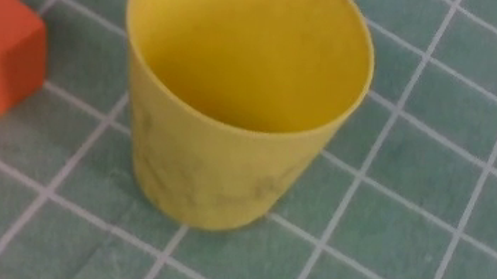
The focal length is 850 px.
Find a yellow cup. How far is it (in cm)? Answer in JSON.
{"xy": [245, 94], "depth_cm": 34.2}
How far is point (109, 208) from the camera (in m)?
0.325
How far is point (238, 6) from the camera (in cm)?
30.7
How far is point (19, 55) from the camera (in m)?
0.307
